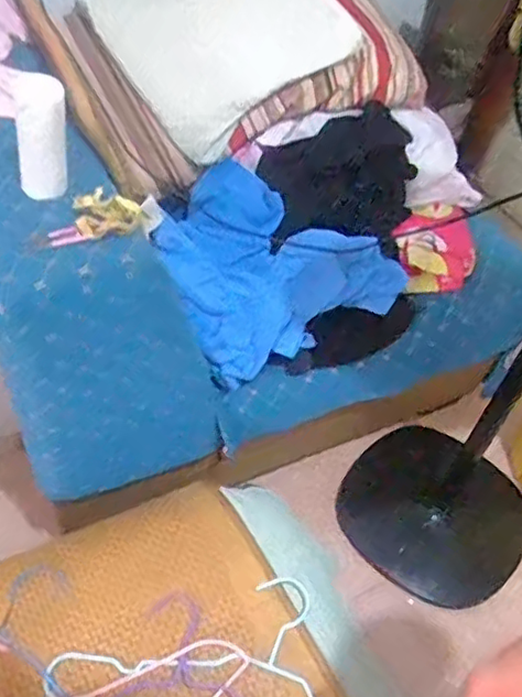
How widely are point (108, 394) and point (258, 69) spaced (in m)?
0.851

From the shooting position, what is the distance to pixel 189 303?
1.021 m

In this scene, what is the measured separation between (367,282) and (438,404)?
0.454m

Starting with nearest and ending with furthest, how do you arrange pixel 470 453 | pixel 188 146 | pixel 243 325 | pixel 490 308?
1. pixel 243 325
2. pixel 188 146
3. pixel 490 308
4. pixel 470 453

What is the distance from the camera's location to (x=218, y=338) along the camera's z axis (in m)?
1.034

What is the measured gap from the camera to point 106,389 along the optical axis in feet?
2.848

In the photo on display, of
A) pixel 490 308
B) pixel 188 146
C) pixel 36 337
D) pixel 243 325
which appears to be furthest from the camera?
pixel 490 308

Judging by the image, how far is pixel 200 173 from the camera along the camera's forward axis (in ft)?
3.918

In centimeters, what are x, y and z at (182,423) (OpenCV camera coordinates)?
(-12.2, 11.6, 99.0)

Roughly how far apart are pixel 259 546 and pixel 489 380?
2.686ft

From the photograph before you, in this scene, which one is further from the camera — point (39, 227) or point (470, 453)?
point (470, 453)

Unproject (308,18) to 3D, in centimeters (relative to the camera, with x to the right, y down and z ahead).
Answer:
(8.7, -61.0, 127.1)

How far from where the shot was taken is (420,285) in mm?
1180

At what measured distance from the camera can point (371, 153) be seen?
1233 mm

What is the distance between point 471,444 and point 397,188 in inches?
23.44

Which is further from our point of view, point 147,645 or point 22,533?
point 22,533

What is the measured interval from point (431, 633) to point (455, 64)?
1331 mm

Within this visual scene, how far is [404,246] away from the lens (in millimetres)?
1162

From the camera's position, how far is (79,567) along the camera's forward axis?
0.758 m

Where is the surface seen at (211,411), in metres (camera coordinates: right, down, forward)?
(-0.078, 0.100, 1.017)

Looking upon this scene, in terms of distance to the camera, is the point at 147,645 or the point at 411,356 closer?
the point at 147,645

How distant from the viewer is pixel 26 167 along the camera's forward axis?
0.747m

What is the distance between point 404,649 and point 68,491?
2.392 feet
